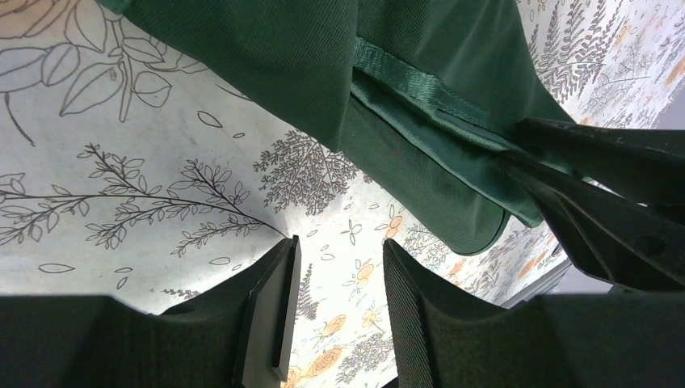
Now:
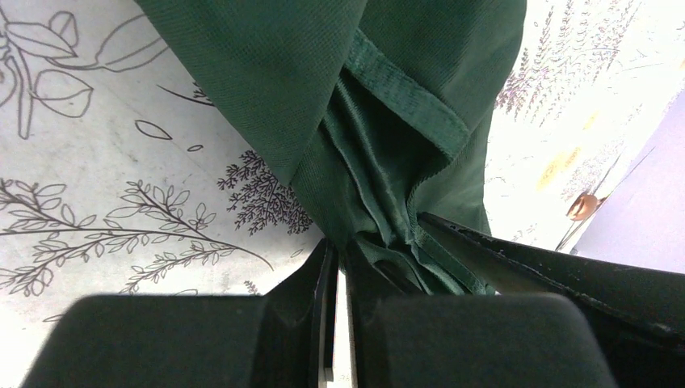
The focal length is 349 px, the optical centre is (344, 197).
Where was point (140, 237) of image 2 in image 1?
[191, 207]
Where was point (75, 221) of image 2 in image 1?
[147, 190]
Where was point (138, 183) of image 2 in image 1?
[194, 162]
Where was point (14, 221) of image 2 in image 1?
[107, 185]
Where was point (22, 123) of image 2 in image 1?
[122, 110]
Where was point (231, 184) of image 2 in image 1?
[263, 167]
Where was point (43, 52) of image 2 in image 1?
[143, 59]
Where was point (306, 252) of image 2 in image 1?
[320, 233]
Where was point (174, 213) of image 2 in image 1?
[218, 189]
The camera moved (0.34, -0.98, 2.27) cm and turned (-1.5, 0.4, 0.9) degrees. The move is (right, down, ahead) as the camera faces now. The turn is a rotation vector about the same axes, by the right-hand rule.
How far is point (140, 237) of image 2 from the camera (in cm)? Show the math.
Match in image 1: (191, 207)
Lens distortion: small
Corrected for the turn = (191, 207) rotated by (1.5, -0.4, -0.9) degrees = (188, 200)
Disparity in x = 188 - 140 = 48 px
Pixels from centre = 188 - 344 = -156 px
Depth = (focal length * move right - pixels from centre * move ahead) / disparity = (349 * 0.34 - (-156) * 2.27) / 48 = (118.66 - (-354.12)) / 48 = 472.78 / 48 = 9.8 cm
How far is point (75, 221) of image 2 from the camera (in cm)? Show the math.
Match in image 1: (147, 190)
Lens distortion: small
Corrected for the turn = (147, 190) rotated by (1.5, -0.4, -0.9) degrees = (143, 184)
Disparity in x = 143 - 75 = 68 px
Pixels from centre = 143 - 344 = -201 px
Depth = (focal length * move right - pixels from centre * move ahead) / disparity = (349 * 0.34 - (-201) * 2.27) / 68 = (118.66 - (-456.27)) / 68 = 574.93 / 68 = 8.5 cm
